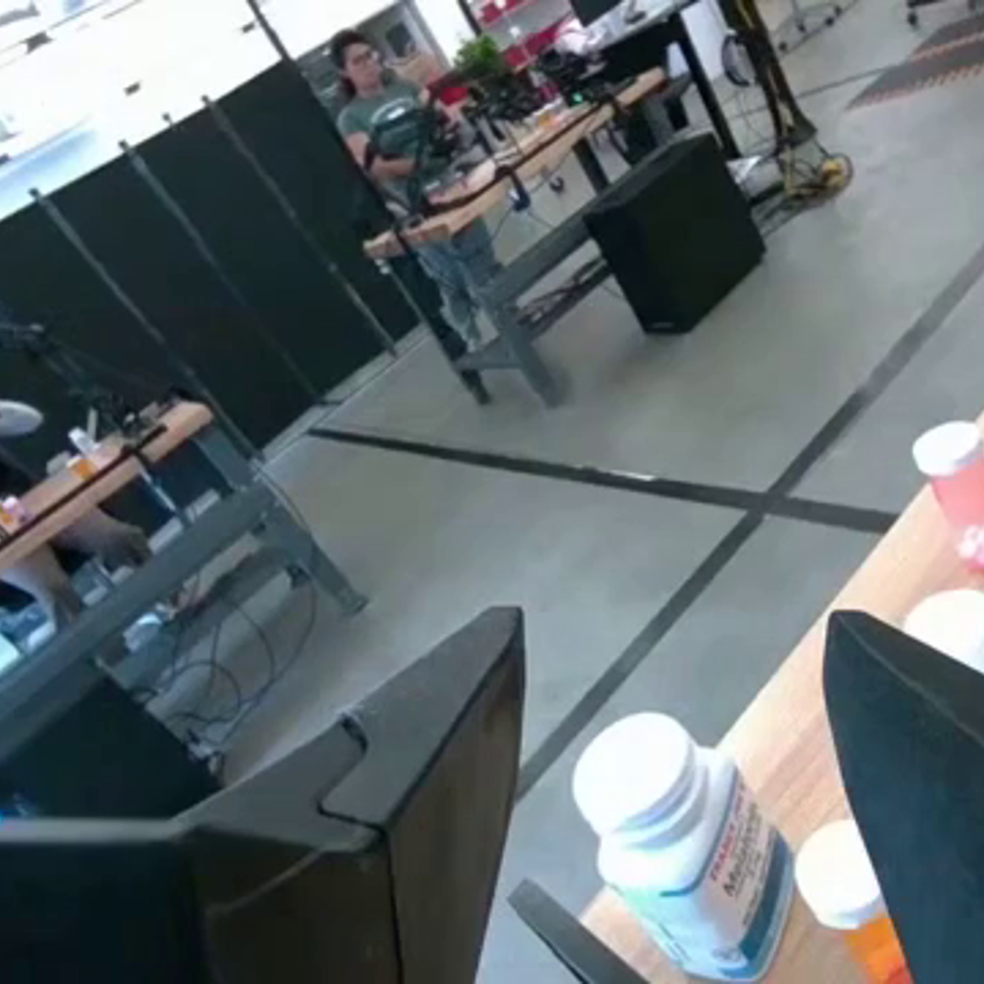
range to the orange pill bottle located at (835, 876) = 23.0 centimetres.
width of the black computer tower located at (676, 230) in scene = 64.1 centimetres.
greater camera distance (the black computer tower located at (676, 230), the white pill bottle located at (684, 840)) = The black computer tower.
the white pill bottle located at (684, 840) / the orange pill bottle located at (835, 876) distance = 4.7 centimetres.
